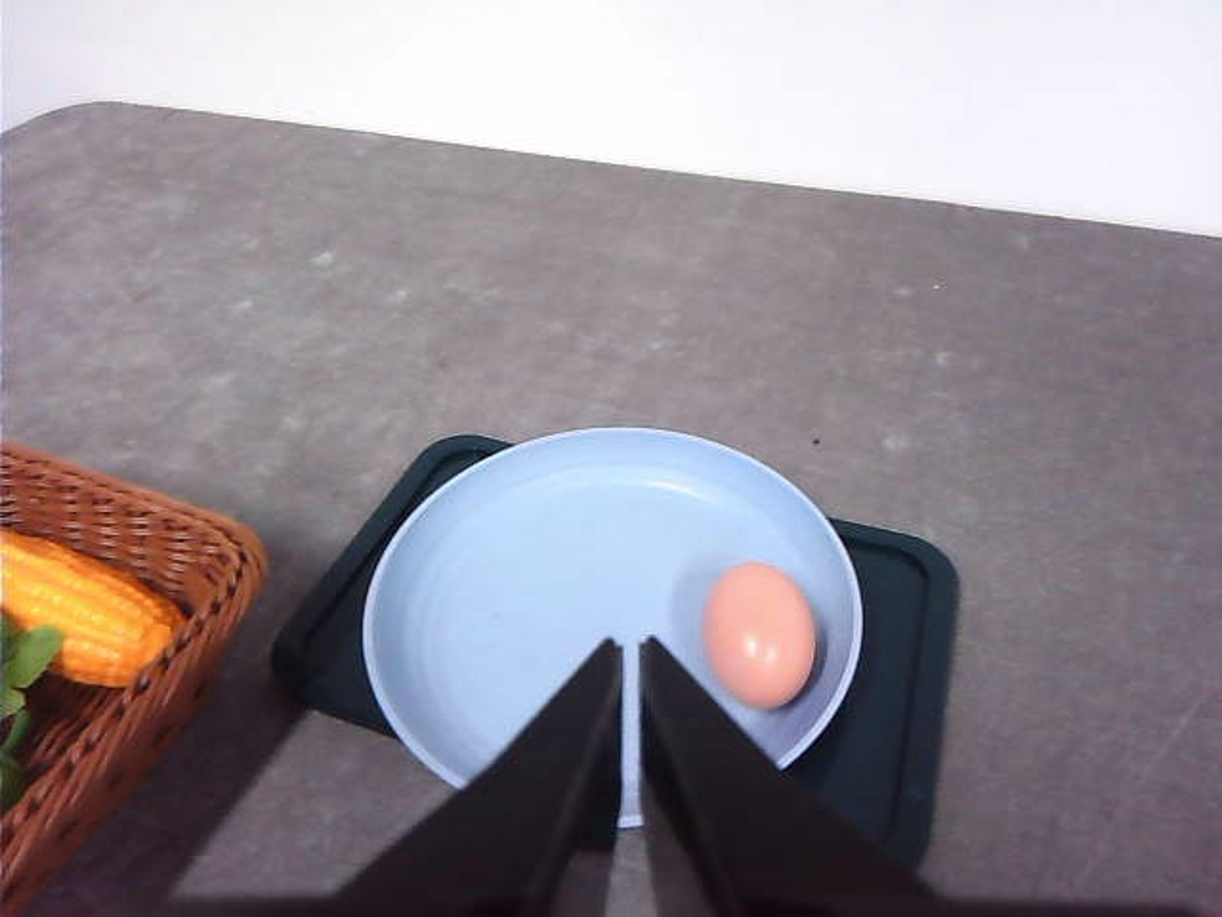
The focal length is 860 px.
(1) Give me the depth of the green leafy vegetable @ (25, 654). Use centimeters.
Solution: Depth: 32.3 centimetres.
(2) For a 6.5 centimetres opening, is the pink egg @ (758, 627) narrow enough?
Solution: yes
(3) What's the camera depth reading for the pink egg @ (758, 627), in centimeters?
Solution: Depth: 32.4 centimetres.
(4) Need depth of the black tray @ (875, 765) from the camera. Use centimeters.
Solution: 32.7 centimetres.
